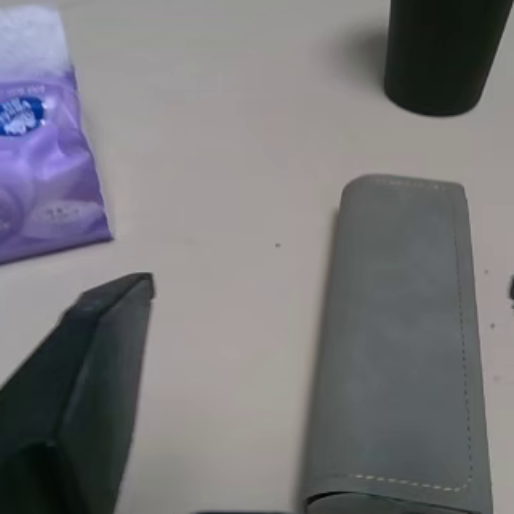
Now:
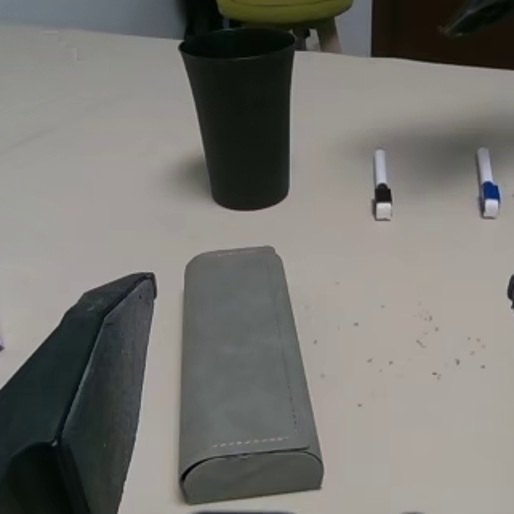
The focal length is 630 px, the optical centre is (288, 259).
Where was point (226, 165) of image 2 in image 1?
[416, 55]
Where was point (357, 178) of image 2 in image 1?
out of view
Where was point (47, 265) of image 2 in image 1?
[178, 137]
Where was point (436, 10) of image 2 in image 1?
out of view
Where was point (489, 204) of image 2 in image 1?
out of view
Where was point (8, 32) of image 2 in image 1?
out of view
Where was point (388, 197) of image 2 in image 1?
out of view
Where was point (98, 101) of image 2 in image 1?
out of view
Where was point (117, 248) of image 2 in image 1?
[262, 134]
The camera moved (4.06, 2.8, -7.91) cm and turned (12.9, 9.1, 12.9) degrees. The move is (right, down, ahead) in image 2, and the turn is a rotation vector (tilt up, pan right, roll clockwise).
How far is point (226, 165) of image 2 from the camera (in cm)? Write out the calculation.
Same point in image 1: (416, 55)
Lens distortion: small
With the camera's turn undone = (416, 55) rotated by (-12.9, -9.1, -12.9) degrees = (281, 194)
Parallax in x = 281 - 226 = 55 px
Pixels from centre = 281 - 288 = -7 px
Depth = (focal length × move right - pixels from centre × move ahead) / parallax = (630 × 4.06 - (-7) × (-7.91)) / 55 = (2557.8 - 55.37) / 55 = 2502.43 / 55 = 45.5 cm
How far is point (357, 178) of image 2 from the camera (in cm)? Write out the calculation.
Same point in image 1: out of view, so can't triangulate
Estimated depth ≈ 51.0 cm
